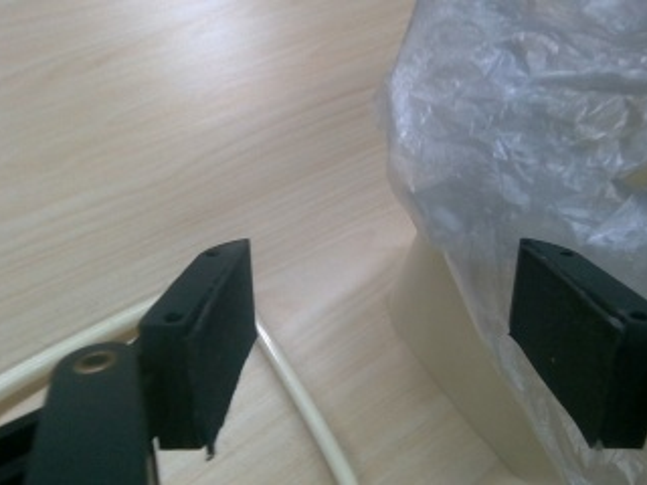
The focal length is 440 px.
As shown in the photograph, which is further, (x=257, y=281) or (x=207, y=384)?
(x=257, y=281)

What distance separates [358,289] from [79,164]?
0.201m

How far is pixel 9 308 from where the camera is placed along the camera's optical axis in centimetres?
24.7

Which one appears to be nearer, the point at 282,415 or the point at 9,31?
the point at 282,415

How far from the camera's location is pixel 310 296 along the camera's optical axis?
0.267 metres

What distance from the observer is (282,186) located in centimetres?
30.3

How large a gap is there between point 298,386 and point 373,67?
27.0cm

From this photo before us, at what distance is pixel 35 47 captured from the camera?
0.339 m

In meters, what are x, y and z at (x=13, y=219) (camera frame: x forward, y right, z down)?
(0.272, -0.187, -0.014)

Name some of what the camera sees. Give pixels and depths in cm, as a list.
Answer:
- cream-coloured tub (439,326): 22.0 cm

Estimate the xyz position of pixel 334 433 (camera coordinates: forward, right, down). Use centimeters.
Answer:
(23.2, 0.6, 10.1)

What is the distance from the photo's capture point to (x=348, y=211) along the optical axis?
0.298 metres

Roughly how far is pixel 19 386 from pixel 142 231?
10.3cm

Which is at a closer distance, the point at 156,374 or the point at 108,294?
the point at 156,374

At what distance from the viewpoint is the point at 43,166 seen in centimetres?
29.1

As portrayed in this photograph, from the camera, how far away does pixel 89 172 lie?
0.292 m

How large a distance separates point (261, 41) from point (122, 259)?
8.64 inches

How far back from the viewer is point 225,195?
295 mm
